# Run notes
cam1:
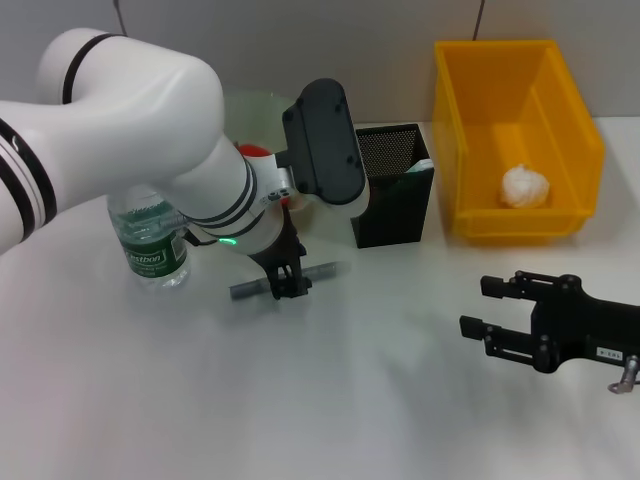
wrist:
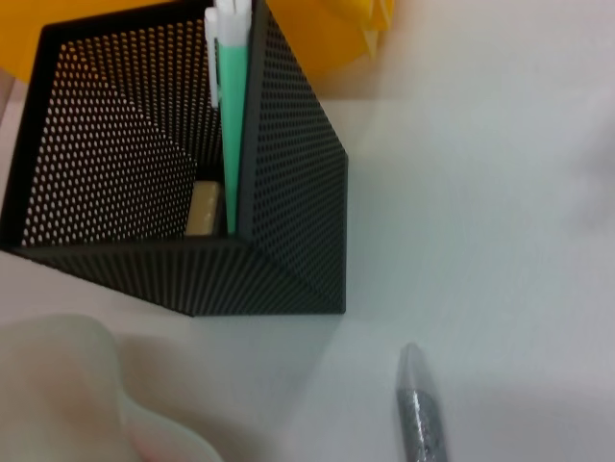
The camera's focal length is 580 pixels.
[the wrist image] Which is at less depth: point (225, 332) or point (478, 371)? Point (478, 371) sits closer.
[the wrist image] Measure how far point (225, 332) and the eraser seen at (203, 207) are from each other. Somewhere around 5.4 centimetres.
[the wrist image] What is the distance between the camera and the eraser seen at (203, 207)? Around 24.2 centimetres.
